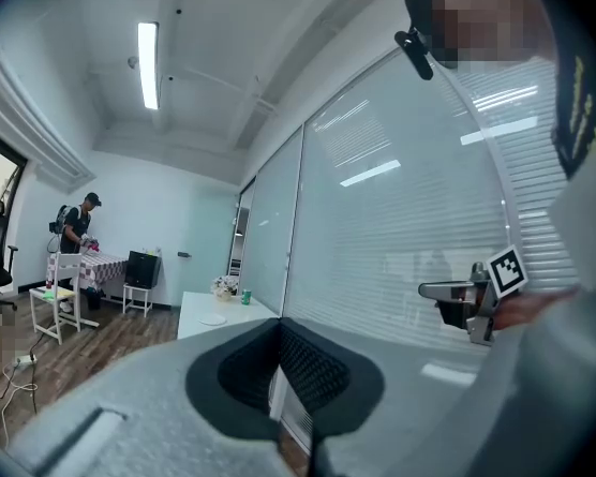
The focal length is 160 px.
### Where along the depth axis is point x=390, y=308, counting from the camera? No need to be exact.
About 544 millimetres.

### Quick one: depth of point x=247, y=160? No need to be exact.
About 3184 millimetres.

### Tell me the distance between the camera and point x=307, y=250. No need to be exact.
About 1022 millimetres.

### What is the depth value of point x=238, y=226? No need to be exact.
About 3038 millimetres.

